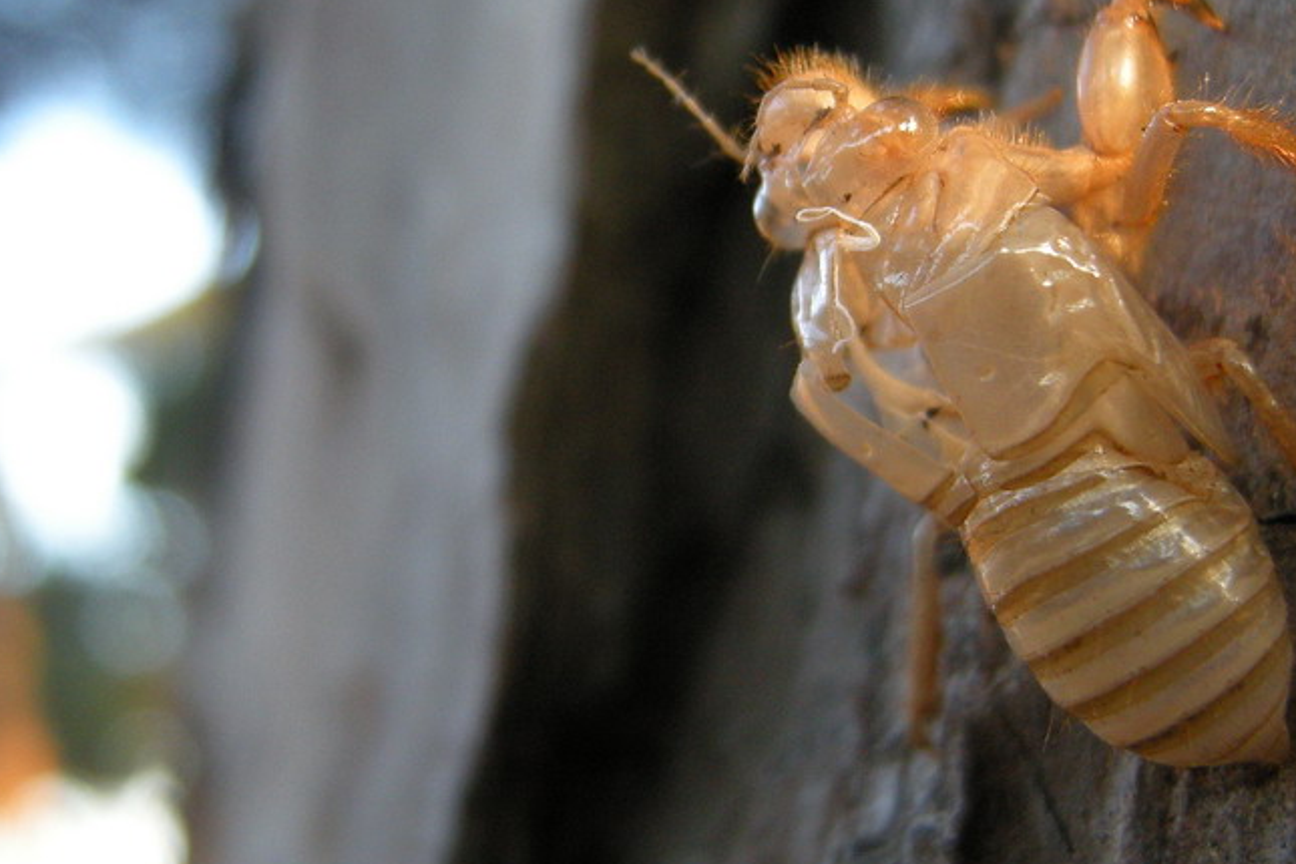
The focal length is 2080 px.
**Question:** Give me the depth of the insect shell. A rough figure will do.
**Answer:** 0.06 m

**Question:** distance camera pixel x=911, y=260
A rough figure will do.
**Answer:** 0.07 m

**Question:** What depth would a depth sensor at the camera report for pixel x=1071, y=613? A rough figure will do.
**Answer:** 0.06 m

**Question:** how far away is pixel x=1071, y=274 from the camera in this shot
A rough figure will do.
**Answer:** 0.06 m

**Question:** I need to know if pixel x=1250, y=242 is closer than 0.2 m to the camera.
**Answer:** yes

